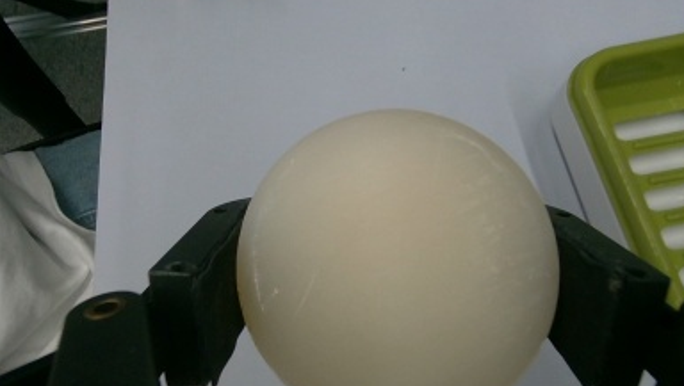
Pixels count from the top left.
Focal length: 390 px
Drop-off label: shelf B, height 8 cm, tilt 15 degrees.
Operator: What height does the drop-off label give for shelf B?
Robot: The label gives a height of 8 cm.
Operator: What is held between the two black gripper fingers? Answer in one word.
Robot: Ball
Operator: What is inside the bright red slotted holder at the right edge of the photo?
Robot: The slotted holder is green, not red.
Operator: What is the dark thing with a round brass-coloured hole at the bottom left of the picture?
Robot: Part of the black gripper
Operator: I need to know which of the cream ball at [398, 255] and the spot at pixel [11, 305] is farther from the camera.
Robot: The spot at pixel [11, 305].
